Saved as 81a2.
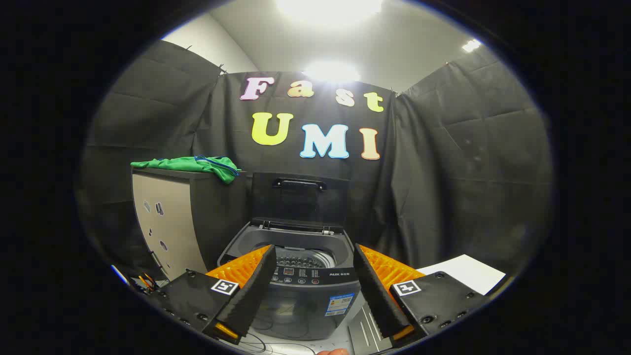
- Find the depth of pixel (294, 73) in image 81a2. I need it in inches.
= 45.4
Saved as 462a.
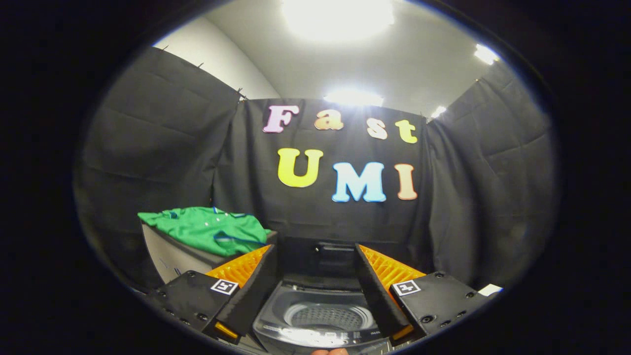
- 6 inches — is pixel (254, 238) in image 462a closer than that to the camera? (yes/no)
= no
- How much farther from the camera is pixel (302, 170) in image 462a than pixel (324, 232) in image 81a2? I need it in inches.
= 22.0
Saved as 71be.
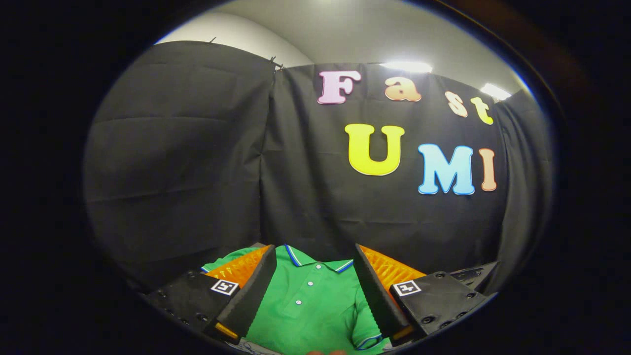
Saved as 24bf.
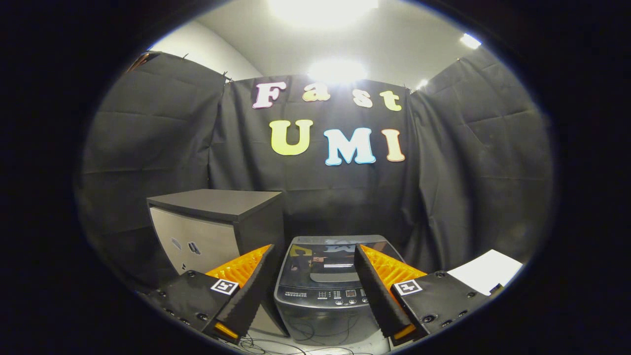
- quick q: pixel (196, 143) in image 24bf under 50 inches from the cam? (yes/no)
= yes
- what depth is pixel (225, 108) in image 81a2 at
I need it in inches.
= 40.0
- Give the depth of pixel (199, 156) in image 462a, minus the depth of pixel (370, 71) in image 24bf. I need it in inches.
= -29.0
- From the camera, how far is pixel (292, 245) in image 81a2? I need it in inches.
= 20.5
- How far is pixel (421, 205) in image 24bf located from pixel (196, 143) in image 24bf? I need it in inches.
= 66.8
